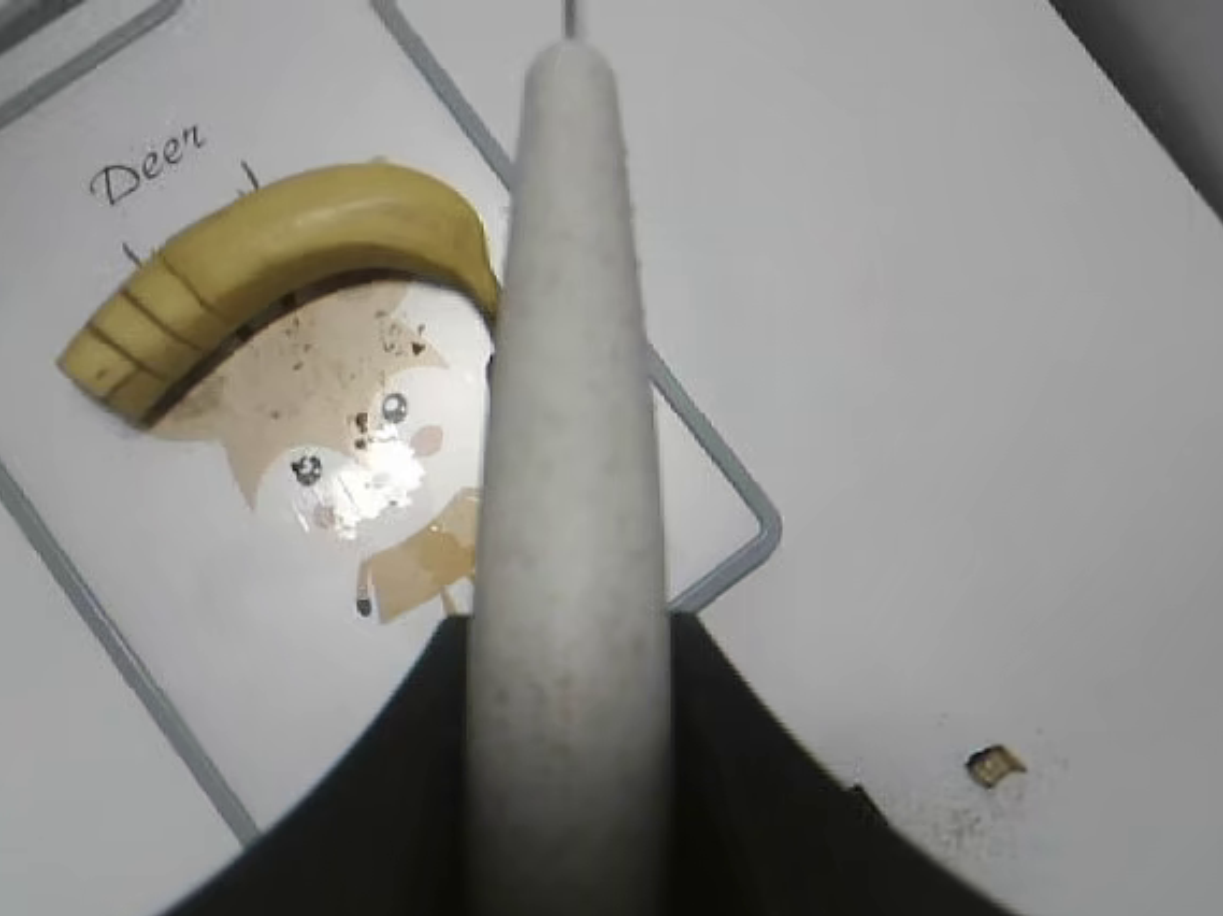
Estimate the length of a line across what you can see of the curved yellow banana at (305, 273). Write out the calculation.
True size ≈ 15.0 cm
Opposite edges: (68, 344), (480, 221)
Size in pixels = √((480 - 68)² + (344 - 221)²) = 430 px
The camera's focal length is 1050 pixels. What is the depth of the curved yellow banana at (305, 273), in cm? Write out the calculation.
Distance from the camera = focal length × true size / size in pixels = 1050 × 15.0 / 430 = 36.6 cm
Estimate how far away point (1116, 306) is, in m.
0.40
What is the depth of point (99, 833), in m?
0.39
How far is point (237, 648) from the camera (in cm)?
38.8
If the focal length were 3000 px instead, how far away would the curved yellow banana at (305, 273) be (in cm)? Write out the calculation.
Distance from the camera = focal length × true size / size in pixels = 3000 × 15.0 / 430 = 104.7 cm
